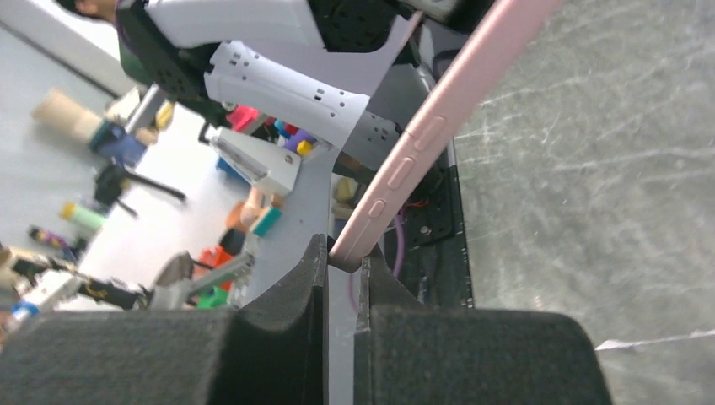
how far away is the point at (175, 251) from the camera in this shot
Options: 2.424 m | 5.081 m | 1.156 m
2.424 m

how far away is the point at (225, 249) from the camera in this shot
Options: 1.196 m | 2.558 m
2.558 m

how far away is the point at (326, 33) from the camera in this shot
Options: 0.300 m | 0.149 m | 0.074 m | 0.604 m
0.300 m

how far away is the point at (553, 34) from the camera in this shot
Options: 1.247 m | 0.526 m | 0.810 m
0.526 m

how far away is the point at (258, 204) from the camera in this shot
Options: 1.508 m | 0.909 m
0.909 m

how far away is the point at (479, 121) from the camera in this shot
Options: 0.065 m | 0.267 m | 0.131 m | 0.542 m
0.542 m

